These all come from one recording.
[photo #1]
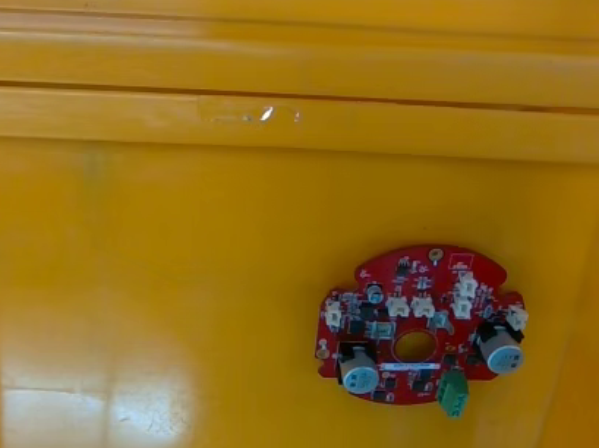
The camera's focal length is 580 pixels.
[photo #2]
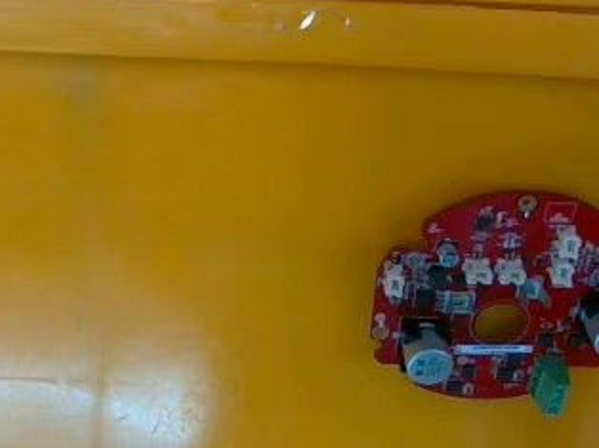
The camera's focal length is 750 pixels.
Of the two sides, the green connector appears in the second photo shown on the right.
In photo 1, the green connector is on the right.
